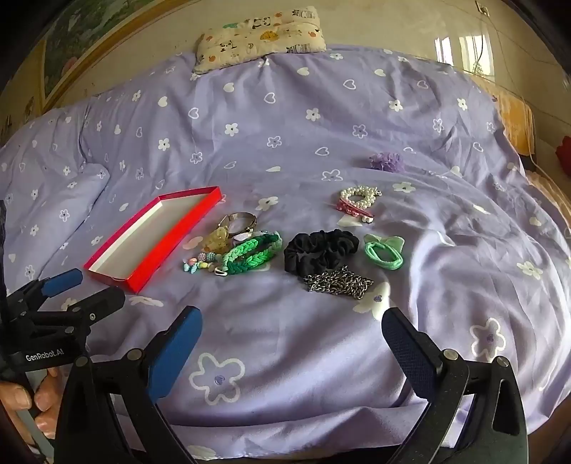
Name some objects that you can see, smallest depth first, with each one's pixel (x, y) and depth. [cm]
- green hair tie: [393, 245]; 21.0 cm
- silver metal chain: [341, 281]; 21.2 cm
- black fabric scrunchie: [315, 253]; 23.8 cm
- green braided bracelet: [230, 265]; 24.2 cm
- colorful beaded bracelet: [203, 260]; 27.7 cm
- red open box: [128, 260]; 33.1 cm
- white pearl bracelet: [369, 193]; 33.3 cm
- purple fluffy scrunchie: [388, 162]; 40.0 cm

